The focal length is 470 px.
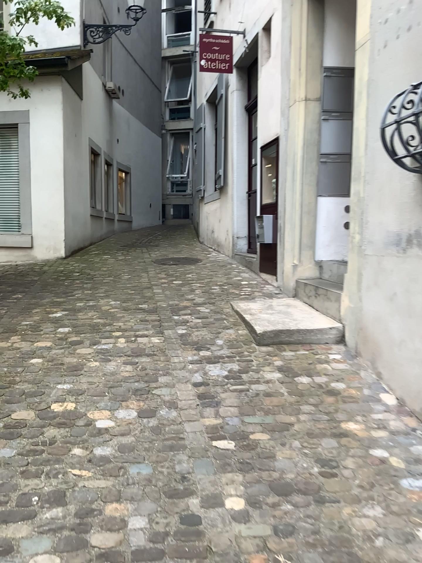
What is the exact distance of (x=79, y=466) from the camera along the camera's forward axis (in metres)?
2.04

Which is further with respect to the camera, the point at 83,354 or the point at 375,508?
the point at 83,354

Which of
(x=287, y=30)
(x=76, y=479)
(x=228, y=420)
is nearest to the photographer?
(x=76, y=479)

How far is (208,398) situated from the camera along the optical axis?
2.66 m

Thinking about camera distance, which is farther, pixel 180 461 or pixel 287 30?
pixel 287 30

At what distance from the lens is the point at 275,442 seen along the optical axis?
228 cm

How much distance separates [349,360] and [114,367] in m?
1.56

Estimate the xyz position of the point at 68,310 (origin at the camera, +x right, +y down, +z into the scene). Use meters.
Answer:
(-1.27, 0.31, 4.18)

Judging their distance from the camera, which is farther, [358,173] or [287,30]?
[287,30]

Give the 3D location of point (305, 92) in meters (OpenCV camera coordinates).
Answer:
(0.91, -1.74, 4.45)

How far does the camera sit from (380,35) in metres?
2.90

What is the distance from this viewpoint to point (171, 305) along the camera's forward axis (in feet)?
14.3

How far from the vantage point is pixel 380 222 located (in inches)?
115

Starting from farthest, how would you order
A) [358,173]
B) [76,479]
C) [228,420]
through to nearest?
[358,173] > [228,420] > [76,479]

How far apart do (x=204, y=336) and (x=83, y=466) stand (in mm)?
1649

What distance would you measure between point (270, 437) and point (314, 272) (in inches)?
99.3

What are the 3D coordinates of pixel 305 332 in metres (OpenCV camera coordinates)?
(0.71, 0.42, 3.50)

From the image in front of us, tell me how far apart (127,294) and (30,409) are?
236 centimetres

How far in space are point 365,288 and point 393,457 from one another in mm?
1217

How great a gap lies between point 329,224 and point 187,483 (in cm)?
326

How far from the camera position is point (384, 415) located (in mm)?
2541

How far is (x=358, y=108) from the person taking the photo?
123 inches

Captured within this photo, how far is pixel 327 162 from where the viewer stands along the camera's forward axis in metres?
4.61
